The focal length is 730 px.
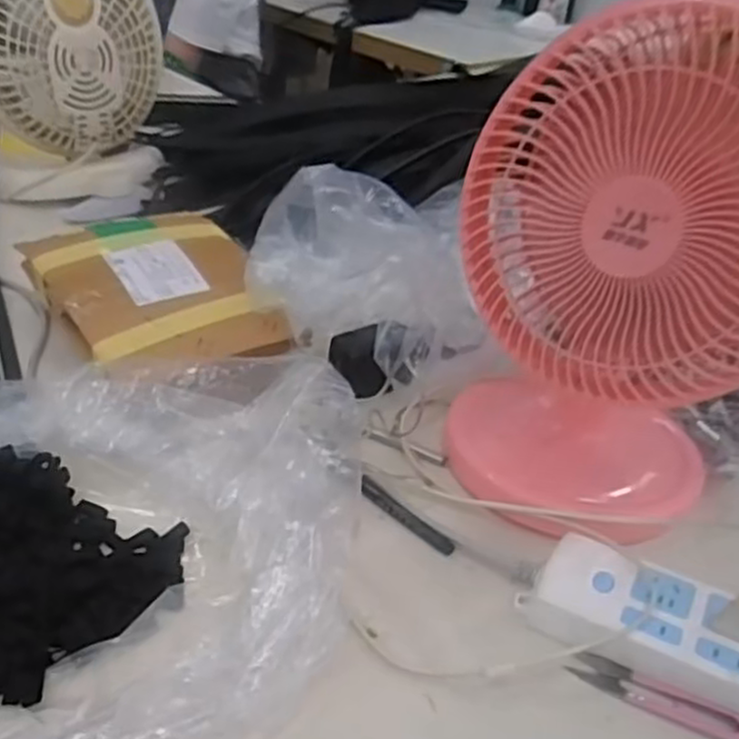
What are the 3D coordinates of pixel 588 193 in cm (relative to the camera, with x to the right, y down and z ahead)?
(12.1, -9.1, 48.0)

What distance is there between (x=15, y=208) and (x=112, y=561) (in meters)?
0.614

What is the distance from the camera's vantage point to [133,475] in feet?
1.661

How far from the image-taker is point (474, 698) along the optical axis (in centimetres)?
40.9

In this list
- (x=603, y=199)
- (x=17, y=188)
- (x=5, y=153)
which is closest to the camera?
(x=603, y=199)

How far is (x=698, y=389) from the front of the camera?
0.465m

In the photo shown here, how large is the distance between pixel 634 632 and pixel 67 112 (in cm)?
78.7

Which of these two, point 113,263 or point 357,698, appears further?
point 113,263

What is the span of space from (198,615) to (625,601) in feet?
0.865

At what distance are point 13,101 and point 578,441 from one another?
70.8cm

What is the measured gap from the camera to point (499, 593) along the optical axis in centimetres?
48.3

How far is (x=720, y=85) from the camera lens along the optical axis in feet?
1.388

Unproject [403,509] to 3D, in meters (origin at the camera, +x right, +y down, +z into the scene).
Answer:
(0.022, 0.110, 0.536)

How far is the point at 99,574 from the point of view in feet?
1.379

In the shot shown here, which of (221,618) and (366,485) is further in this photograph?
(366,485)

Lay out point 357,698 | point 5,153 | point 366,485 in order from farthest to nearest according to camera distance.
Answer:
point 5,153 → point 366,485 → point 357,698

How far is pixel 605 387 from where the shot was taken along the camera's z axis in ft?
1.628

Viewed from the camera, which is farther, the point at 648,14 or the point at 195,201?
the point at 195,201

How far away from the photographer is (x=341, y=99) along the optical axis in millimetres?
1129

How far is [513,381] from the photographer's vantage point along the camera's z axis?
26.25 inches

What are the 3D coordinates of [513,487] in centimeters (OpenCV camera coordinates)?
(10.6, 9.8, 57.3)

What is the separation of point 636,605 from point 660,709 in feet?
0.202

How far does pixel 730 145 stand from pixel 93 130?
0.695 metres
